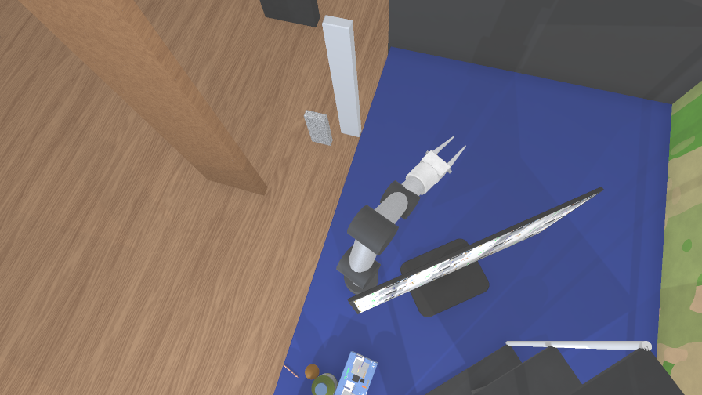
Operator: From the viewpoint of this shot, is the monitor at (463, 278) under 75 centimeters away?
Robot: No.
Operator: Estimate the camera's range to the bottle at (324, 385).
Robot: 98.4 centimeters.
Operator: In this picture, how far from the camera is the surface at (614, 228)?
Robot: 118.9 centimeters.
